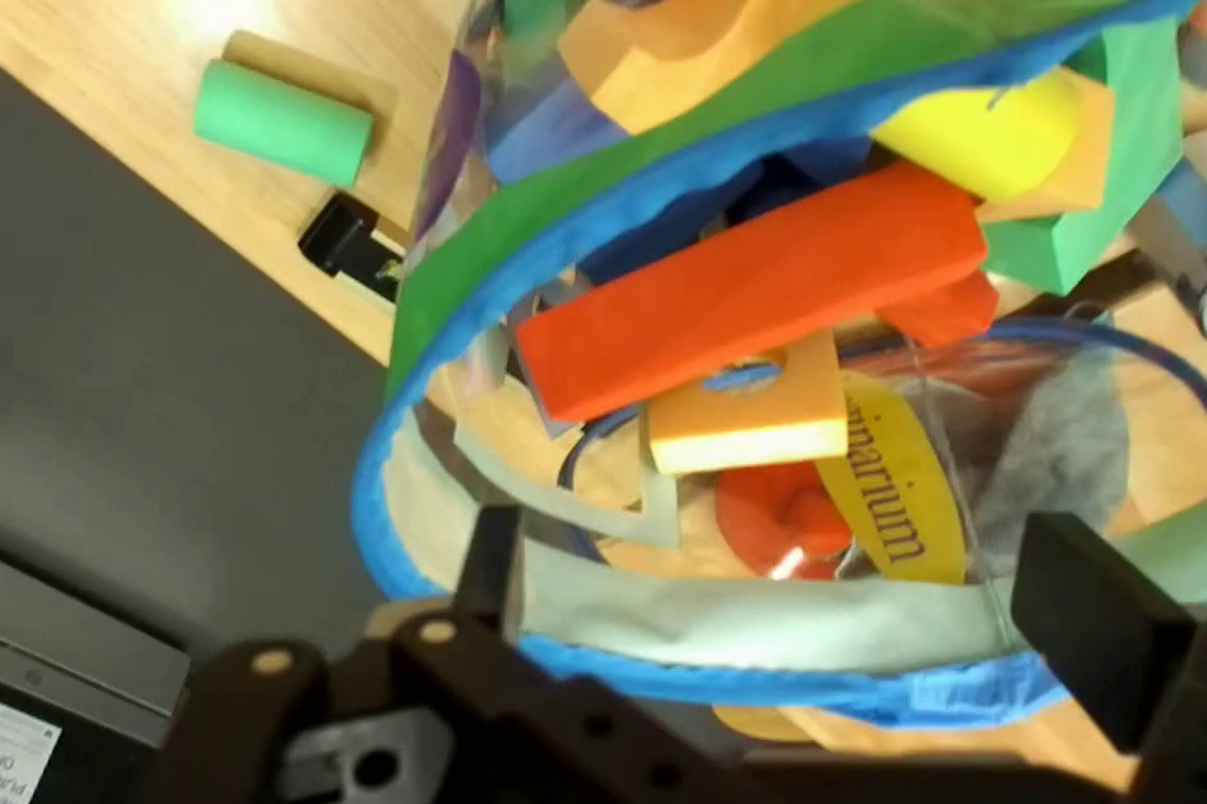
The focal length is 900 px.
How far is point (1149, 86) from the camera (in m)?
0.303
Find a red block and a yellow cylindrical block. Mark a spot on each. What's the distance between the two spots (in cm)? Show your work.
Red block: at (752, 295), depth ≈ 29.6 cm
Yellow cylindrical block: at (988, 135), depth ≈ 26.3 cm
Gap in the image plane ≈ 7.5 cm
Depth gap = 29.6 − 26.3 = 3.3 cm
Total distance = √(gap in the image plane² + depth gap²) = √(7.5² + 3.3²) = 8.2 cm
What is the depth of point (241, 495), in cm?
202.2
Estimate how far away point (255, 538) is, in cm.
212.4
